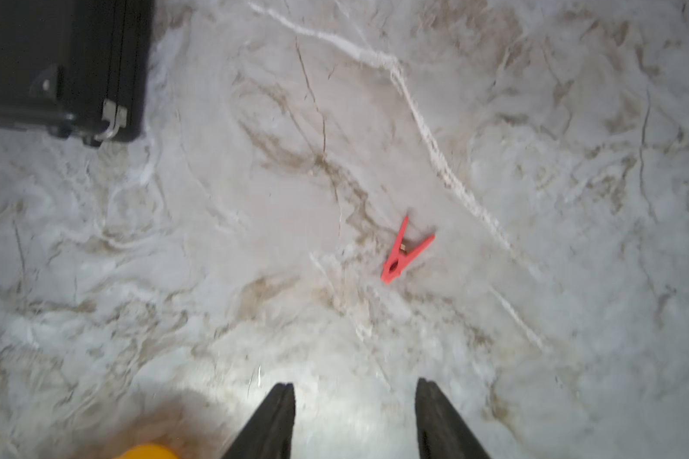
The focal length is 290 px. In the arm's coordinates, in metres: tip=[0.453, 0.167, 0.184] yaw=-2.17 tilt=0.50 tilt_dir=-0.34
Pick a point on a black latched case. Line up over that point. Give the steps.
Black latched case: pixel (36, 50)
Spot straight below the gripper: (383, 297)
Error right in the image ~ -0.262 m
Error up in the image ~ 0.180 m
Image right, in the arm's axes = (cos(yaw), sin(yaw)) = (cos(-2.17), sin(-2.17)) = (-0.564, -0.826)
Image up, in the arm's axes = (-sin(yaw), cos(yaw)) = (0.826, -0.564)
Move = error right * image right + error up * image up = -0.262 * (-0.564, -0.826) + 0.180 * (0.826, -0.564) = (0.296, 0.115) m
Goal = tip + move = (0.453, 0.167) + (0.296, 0.115) = (0.749, 0.282) m
Length of the move = sqrt(0.296**2 + 0.115**2) = 0.318 m
Lined up already (within 0.02 m)? 0.318 >= 0.02, so no
